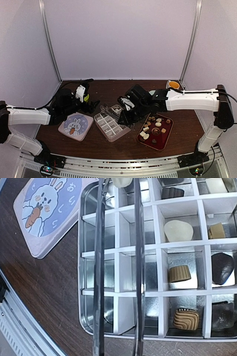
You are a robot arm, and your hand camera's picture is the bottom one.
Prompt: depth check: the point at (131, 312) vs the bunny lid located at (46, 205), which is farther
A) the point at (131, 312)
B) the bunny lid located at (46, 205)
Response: B

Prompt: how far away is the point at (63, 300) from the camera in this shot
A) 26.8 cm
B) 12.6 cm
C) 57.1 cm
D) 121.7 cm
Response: A

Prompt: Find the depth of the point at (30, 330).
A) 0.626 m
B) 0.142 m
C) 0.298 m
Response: C

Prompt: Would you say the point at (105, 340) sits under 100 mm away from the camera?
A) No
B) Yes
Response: A

